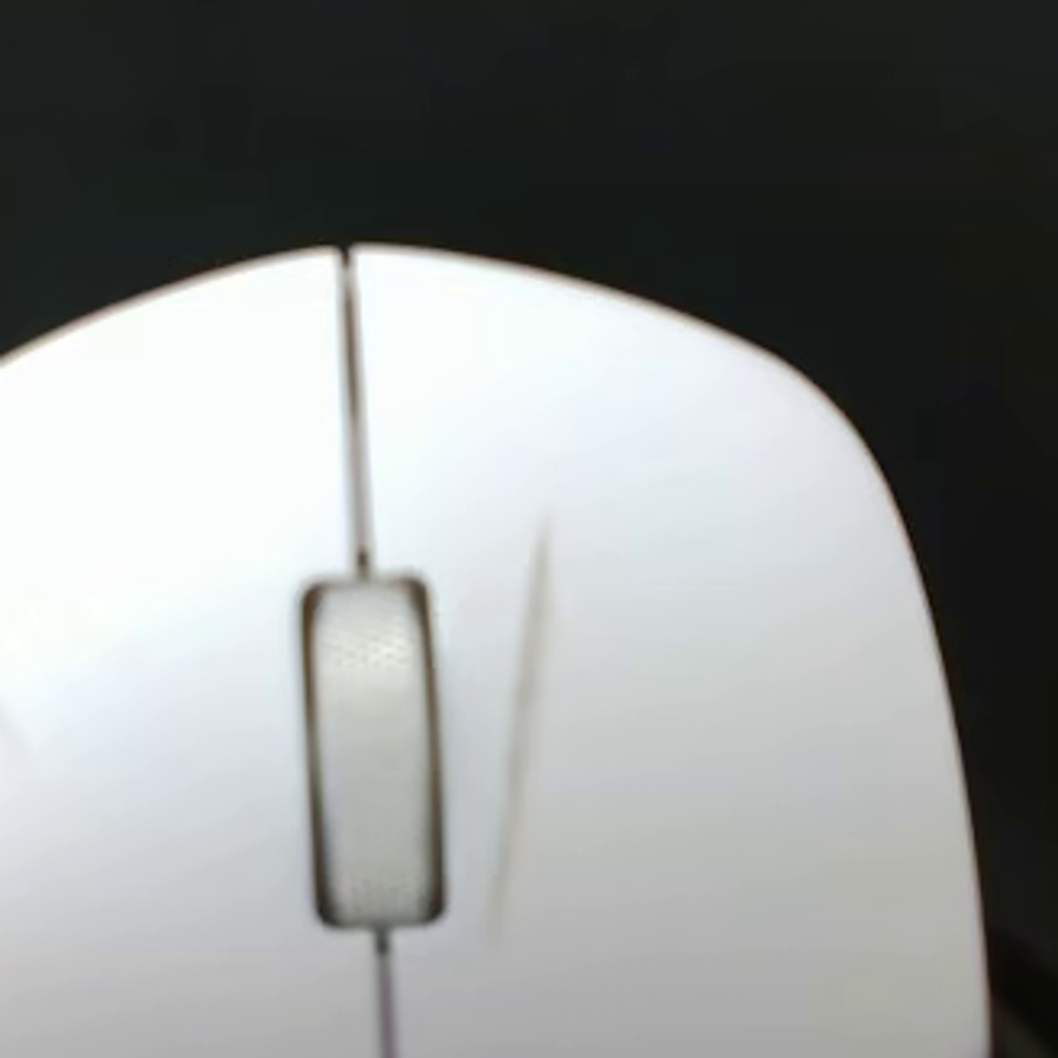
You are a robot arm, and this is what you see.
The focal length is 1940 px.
Would it be wrong to say the grey scroll wheel is in the left half of the picture?
no
Which side of the image centre has room free of the grey scroll wheel, right or left?
right
Rejecting the object shown higher in the frame, which of the grey scroll wheel or the mouse would be chosen?
the mouse
